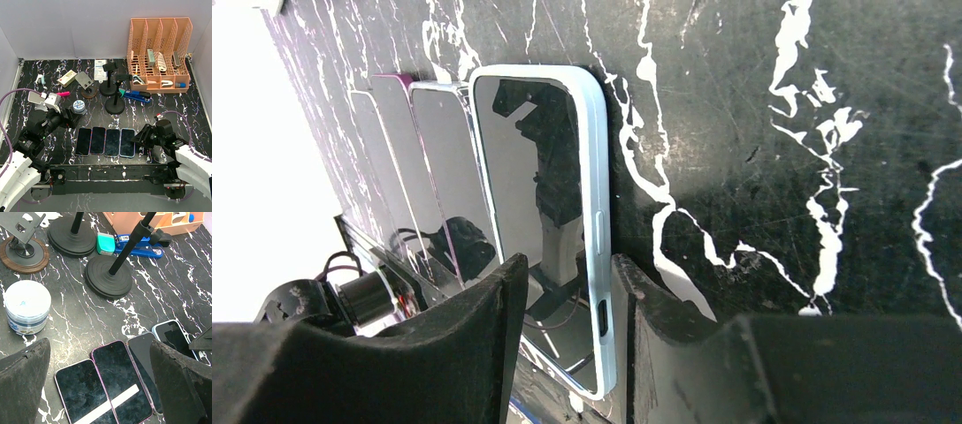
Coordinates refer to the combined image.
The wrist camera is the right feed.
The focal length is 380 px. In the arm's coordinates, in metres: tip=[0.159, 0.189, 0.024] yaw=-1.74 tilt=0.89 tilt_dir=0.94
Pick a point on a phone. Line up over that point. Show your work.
Phone: at (522, 159)
Going straight down, the gripper lands at: (573, 257)
Gap right in the image ≈ -0.031 m
Gap up in the image ≈ 0.032 m
Image right, in the arm's axes = (cos(yaw), sin(yaw)) = (cos(-1.74), sin(-1.74)) = (-0.168, -0.986)
Image up, in the arm's axes = (-sin(yaw), cos(yaw)) = (0.986, -0.168)
Move = gap right × image right + gap up × image up = -0.031 × (-0.168, -0.986) + 0.032 × (0.986, -0.168) = (0.037, 0.025) m
New position = tip + move = (0.159, 0.189) + (0.037, 0.025) = (0.196, 0.214) m
Distance to move = √(0.037² + 0.025²) = 0.045 m
Lined up already (within 0.02 m)? 0.045 ≥ 0.02, so no
